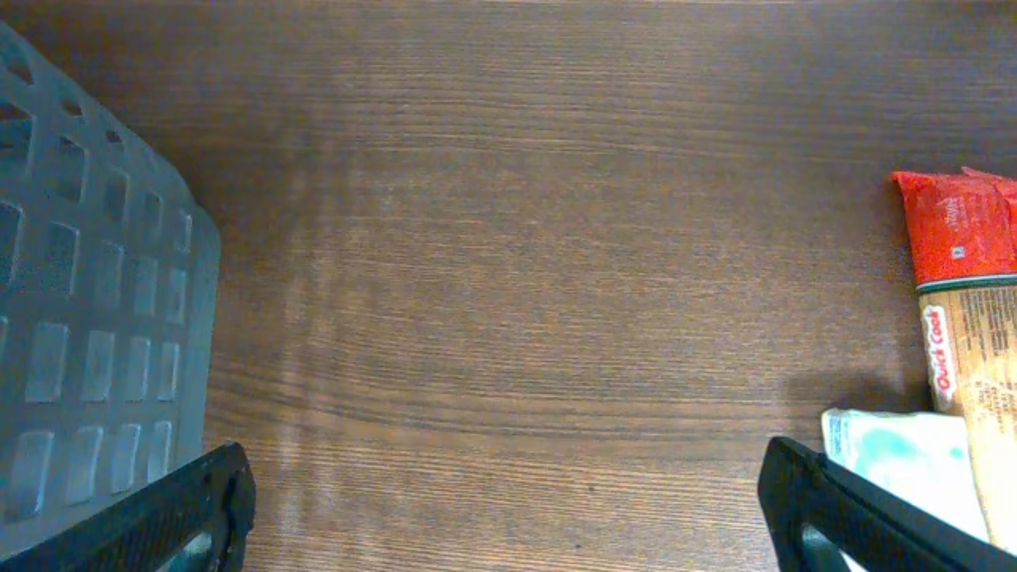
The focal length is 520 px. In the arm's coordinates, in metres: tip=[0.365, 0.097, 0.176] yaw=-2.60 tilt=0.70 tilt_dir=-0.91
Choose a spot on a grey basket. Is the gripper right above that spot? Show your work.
Grey basket: at (107, 231)
Spot straight below the gripper: (542, 432)
Gap right in the picture ≈ -0.178 m
Gap up in the picture ≈ 0.081 m
Picture right, in the arm's axes = (cos(yaw), sin(yaw)) = (cos(-2.60), sin(-2.60)) = (-0.857, -0.516)
Picture up, in the arm's axes = (-sin(yaw), cos(yaw)) = (0.516, -0.857)
Move = gap right × picture right + gap up × picture up = -0.178 × (-0.857, -0.516) + 0.081 × (0.516, -0.857) = (0.194, 0.022) m
Target = tip + move = (0.365, 0.097) + (0.194, 0.022) = (0.559, 0.119) m
Distance to move = √(0.194² + 0.022²) = 0.195 m
Lined up (within 0.02 m)? 0.195 ≥ 0.02, so no
